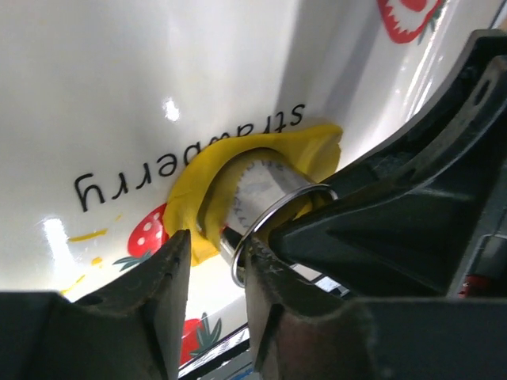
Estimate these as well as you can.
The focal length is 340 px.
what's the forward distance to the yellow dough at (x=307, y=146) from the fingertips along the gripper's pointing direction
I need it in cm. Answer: 4.7cm
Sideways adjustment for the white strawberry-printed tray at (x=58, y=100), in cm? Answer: Left: 4.4cm
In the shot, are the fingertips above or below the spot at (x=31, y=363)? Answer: Above
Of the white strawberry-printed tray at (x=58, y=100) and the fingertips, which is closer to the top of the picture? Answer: The white strawberry-printed tray at (x=58, y=100)
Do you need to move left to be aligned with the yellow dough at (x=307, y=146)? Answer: No
